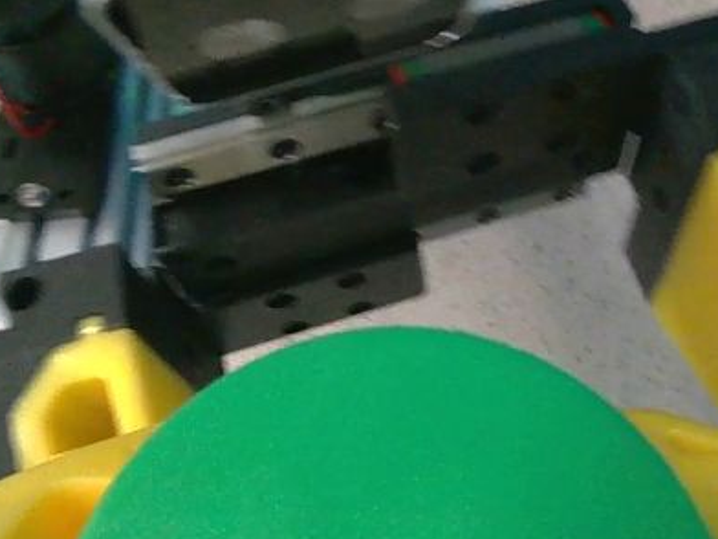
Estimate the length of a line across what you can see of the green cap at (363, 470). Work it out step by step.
Actual size ~ 3.9 cm
Edges: (125, 470), (669, 470)
Size in pixels = 669 - 125 = 544 px
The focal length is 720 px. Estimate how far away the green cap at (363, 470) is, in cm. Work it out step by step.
Depth = focal length * actual size / size in pixels = 720 * 3.9 / 544 = 5.2 cm
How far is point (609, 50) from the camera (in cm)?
12.8
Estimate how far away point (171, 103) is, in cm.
44.5
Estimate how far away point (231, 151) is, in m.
0.132
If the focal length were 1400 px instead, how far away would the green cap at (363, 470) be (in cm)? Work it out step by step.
Depth = focal length * actual size / size in pixels = 1400 * 3.9 / 544 = 10.0 cm
